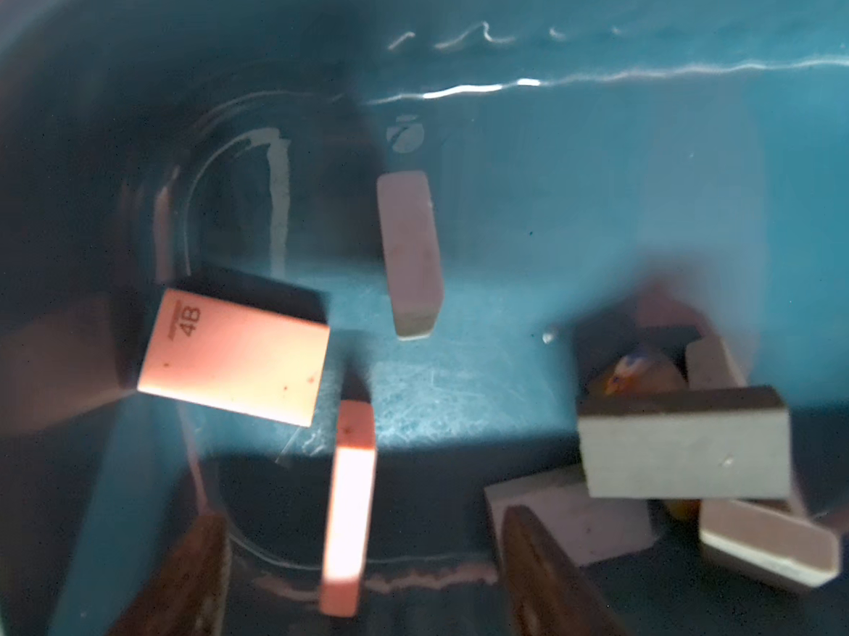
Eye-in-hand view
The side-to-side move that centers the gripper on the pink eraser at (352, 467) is 0.3 cm to the left.
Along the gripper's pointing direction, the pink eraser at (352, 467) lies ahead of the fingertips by 2.2 cm.
